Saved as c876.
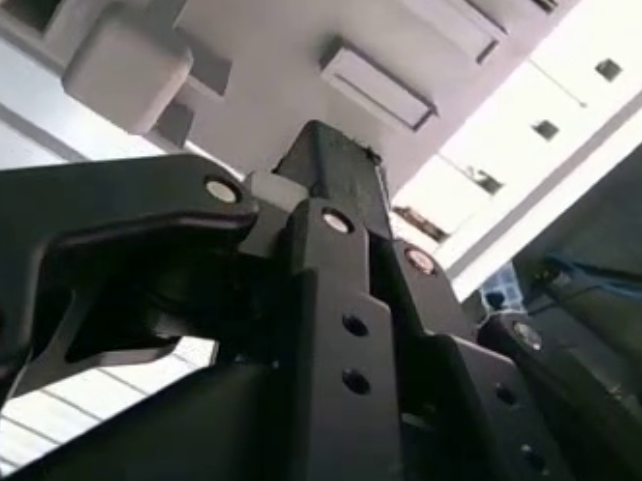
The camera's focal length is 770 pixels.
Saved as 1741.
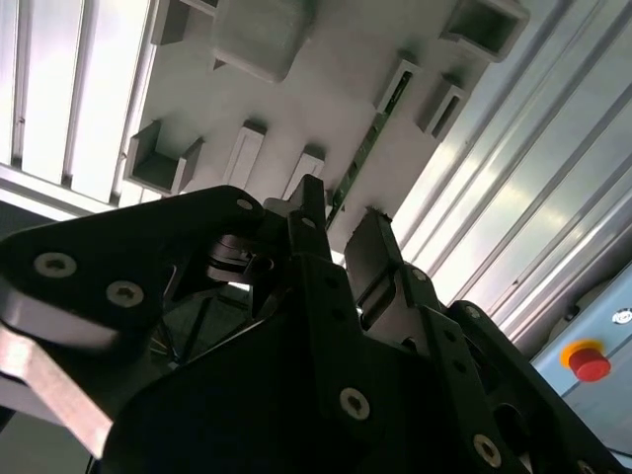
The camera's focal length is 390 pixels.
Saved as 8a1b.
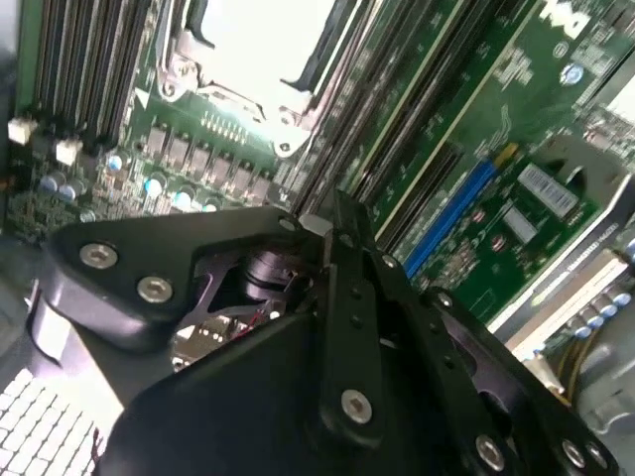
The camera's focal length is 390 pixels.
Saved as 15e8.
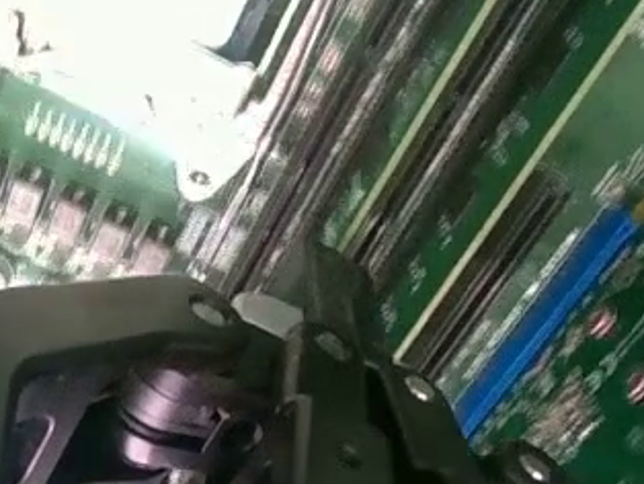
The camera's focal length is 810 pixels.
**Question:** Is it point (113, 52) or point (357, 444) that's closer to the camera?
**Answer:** point (357, 444)

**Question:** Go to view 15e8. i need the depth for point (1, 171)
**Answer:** 181 mm

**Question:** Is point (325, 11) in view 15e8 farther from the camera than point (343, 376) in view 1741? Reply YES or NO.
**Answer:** YES

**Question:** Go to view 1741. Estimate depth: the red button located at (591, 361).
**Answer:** 329 mm

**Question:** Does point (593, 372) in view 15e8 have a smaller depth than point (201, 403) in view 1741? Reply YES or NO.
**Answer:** NO

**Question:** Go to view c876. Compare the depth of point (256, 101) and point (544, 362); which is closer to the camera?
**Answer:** point (544, 362)

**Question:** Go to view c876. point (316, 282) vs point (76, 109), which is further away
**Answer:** point (76, 109)

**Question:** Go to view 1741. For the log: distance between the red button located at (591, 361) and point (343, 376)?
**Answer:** 359 mm

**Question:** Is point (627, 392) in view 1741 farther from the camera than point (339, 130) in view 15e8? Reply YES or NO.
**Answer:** YES

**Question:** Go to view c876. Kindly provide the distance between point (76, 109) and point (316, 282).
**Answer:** 309 mm

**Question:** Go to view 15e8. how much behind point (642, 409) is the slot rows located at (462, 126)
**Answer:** 29 mm

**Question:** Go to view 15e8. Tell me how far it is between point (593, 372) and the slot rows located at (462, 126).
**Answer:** 58 mm

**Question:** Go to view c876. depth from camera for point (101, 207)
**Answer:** 95 mm

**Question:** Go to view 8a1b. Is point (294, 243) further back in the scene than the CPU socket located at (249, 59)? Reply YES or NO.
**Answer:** NO

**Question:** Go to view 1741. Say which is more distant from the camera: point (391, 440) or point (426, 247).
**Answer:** point (426, 247)

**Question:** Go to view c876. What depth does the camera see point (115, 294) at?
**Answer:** 105 mm

